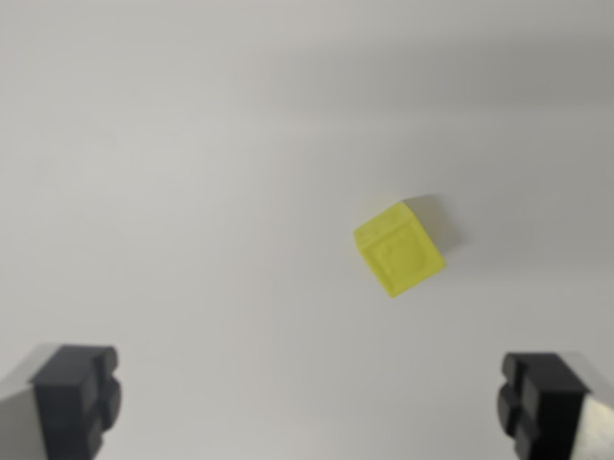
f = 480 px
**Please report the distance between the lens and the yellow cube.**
roughly 15.8 in

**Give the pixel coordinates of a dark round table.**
no dark round table in view

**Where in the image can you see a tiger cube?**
can't see any tiger cube

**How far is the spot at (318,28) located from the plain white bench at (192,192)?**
roughly 7.0 in

